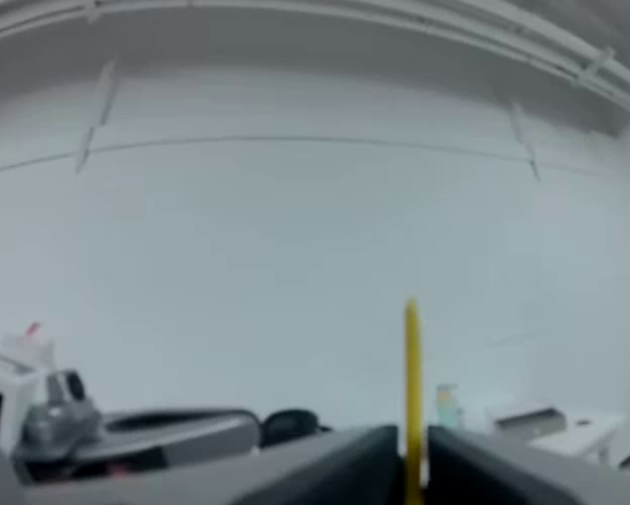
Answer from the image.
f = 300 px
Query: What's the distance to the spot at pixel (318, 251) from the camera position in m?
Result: ~1.31 m.
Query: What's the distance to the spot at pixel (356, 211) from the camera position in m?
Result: ~1.38 m.
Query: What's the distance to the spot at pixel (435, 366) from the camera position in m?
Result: ~1.18 m.
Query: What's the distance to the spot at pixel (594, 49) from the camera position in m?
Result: ~1.21 m.
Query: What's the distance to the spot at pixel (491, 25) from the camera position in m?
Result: ~1.30 m.
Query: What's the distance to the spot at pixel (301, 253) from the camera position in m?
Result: ~1.31 m.
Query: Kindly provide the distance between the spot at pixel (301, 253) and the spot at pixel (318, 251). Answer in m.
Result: ~0.07 m.
